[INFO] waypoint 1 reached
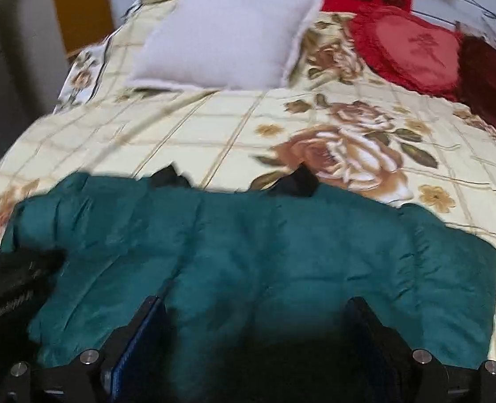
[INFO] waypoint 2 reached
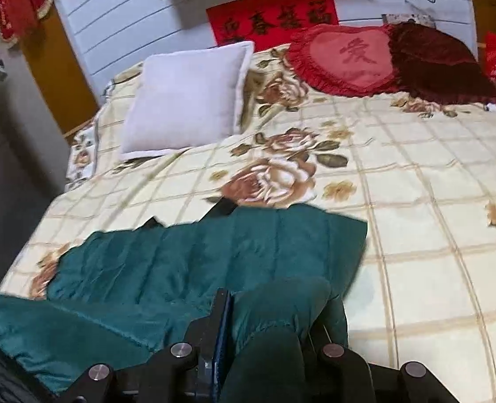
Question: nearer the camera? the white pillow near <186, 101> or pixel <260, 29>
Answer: white pillow near <186, 101>

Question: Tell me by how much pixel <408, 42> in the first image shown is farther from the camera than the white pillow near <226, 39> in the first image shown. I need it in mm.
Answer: 101

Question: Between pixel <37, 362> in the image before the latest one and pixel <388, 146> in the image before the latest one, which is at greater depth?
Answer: pixel <388, 146> in the image before the latest one

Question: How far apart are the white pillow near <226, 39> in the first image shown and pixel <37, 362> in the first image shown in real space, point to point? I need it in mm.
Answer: 660

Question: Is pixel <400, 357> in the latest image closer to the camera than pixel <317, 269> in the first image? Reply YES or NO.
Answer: NO

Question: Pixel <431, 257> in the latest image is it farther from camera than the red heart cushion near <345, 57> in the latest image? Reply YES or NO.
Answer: NO

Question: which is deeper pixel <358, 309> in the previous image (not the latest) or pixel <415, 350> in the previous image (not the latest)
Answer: pixel <358, 309> in the previous image (not the latest)

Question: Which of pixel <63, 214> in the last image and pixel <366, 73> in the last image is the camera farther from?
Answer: pixel <366, 73> in the last image

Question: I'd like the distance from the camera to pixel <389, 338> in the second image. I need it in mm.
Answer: 221

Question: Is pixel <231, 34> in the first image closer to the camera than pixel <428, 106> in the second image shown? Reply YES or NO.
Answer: YES

